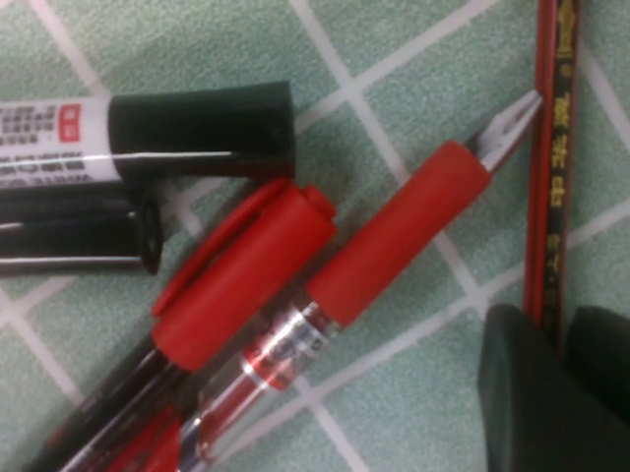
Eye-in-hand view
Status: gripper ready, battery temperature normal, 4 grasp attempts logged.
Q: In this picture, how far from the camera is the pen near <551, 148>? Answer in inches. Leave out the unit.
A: 4.4
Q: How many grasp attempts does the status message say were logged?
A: 4 grasp attempts
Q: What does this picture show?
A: Several pens and markers, along with a red and black pencil, lie on a green surface marked with pale lines, with dark gripper tips at the lower right.
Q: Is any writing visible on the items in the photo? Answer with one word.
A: Yes
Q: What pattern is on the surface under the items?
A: A grid of pale lines
